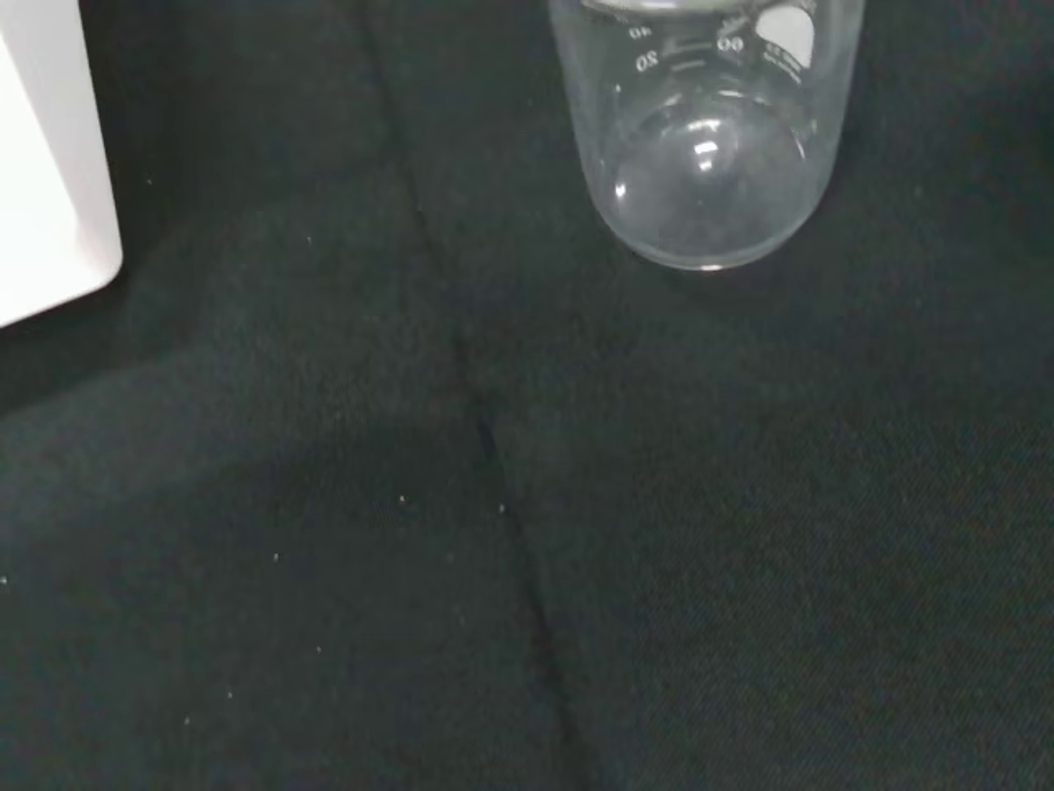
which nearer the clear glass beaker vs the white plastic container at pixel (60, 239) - The clear glass beaker.
